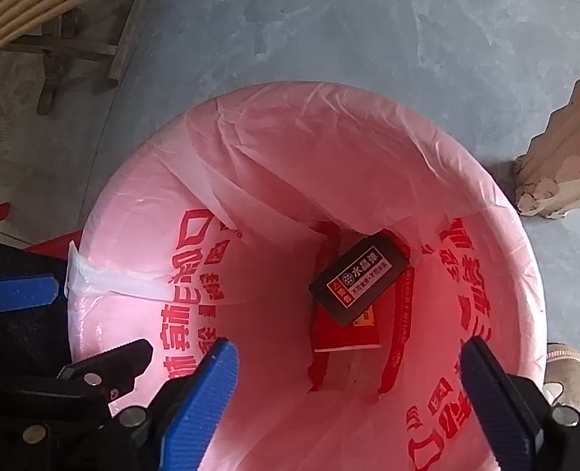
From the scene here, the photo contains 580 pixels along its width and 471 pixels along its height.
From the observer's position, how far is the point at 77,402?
0.305 feet

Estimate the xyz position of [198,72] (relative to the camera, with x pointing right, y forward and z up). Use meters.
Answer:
(-0.154, 0.544, 0.258)

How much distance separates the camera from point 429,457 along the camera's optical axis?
170 millimetres

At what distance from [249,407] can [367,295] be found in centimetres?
14.9

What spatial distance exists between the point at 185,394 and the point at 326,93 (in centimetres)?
14.2

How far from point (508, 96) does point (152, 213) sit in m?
0.436

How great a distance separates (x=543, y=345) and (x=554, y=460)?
88mm

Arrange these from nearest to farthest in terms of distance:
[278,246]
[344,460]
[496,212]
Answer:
[496,212] < [344,460] < [278,246]

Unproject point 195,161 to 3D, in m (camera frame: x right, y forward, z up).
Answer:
(-0.056, 0.213, 0.043)

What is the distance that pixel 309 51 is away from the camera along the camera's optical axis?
1.607ft

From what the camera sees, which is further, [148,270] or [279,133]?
[148,270]

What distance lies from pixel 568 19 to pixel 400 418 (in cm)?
60.1

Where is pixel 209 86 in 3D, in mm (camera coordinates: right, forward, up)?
(-129, 532, 227)

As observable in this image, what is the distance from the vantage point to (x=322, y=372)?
15.89 inches

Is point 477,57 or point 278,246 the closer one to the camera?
point 278,246

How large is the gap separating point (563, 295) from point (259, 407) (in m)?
0.358

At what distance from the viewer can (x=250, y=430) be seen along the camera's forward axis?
26.9cm

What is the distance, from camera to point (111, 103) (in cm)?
59.9

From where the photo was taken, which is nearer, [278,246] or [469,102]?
[278,246]

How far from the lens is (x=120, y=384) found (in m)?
0.130

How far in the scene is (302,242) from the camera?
378mm

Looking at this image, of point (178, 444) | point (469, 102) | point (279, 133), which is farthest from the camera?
point (469, 102)

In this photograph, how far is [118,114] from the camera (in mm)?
587
